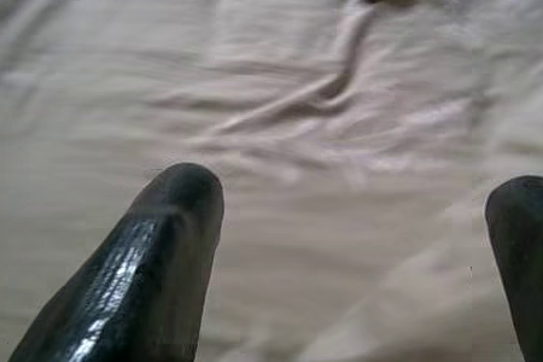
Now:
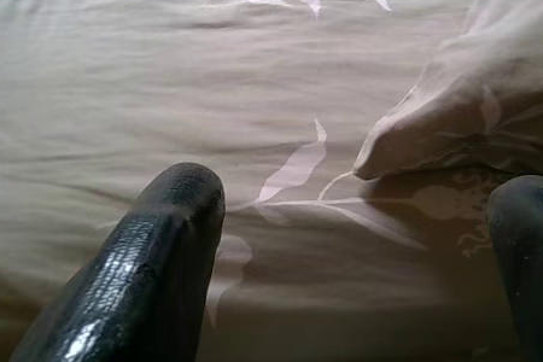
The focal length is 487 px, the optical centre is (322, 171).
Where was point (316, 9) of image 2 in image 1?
[291, 178]
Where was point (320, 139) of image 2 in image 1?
[259, 338]
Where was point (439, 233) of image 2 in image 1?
out of view
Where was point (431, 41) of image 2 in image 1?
[394, 235]
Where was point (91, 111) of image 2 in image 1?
[49, 265]
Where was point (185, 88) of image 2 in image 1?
hidden
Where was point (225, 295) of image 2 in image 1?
out of view
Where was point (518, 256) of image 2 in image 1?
on the gripper
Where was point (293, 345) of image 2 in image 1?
out of view
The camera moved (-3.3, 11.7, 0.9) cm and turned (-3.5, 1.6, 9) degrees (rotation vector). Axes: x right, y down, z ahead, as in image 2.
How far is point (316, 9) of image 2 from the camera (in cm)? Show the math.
Same point in image 1: (291, 178)
Lens distortion: small
With the camera's turn undone = (291, 178) rotated by (3.5, -1.6, -9) degrees = (276, 154)
Shift in y = 154 − 9 = 145 px
Pixels from centre = 154 − 171 = -17 px
Depth = (focal length × move down − pixels from centre × move ahead) / shift = (487 × 11.7 − (-17) × 0.9) / 145 = (5697.9 − (-15.3)) / 145 = 5713.2 / 145 = 39.4 cm
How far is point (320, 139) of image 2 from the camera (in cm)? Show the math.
Same point in image 1: (259, 338)
Lens distortion: small
With the camera's turn undone = (259, 338) rotated by (3.5, -1.6, -9) degrees = (271, 315)
Shift in y = 315 − 139 = 176 px
Pixels from centre = 315 − 171 = 144 px
Depth = (focal length × move down − pixels from centre × move ahead) / shift = (487 × 11.7 − 144 × 0.9) / 176 = (5697.9 − 129.6) / 176 = 5568.3 / 176 = 31.6 cm
